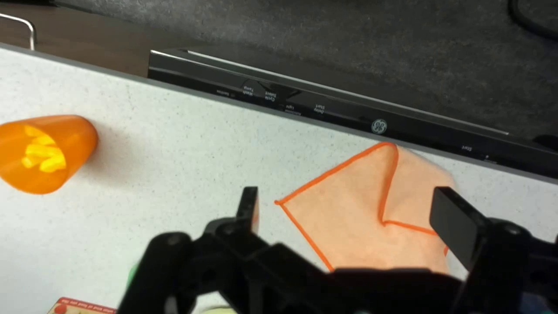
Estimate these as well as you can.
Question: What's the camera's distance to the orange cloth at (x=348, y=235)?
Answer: 427 millimeters or so.

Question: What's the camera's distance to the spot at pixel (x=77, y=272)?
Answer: 475 millimeters or so.

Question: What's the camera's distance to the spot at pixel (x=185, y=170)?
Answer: 405 millimeters or so.

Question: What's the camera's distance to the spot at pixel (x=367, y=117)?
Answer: 435 millimeters or so.

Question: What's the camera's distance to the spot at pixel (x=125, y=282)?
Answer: 478 millimeters or so.

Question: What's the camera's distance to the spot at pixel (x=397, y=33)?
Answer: 1148 millimeters or so.

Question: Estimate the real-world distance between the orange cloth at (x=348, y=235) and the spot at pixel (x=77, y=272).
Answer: Around 401 millimeters.

